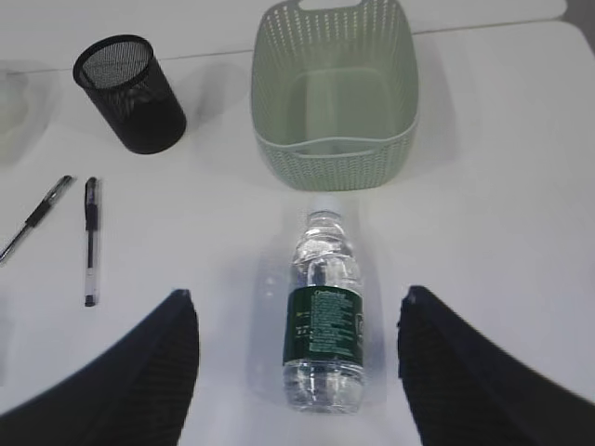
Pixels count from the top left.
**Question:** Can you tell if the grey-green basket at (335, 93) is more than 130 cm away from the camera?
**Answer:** No.

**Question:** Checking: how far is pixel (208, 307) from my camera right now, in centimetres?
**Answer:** 41.6 cm from the camera.

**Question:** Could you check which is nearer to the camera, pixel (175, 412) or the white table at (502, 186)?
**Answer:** The closer one is pixel (175, 412).

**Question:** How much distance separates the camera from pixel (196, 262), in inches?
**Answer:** Roughly 17.4 in from the viewpoint.

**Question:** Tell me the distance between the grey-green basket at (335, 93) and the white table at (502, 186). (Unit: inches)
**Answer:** My estimate is 8.4 in.

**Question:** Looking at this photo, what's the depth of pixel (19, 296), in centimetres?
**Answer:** The depth is 44.9 cm.

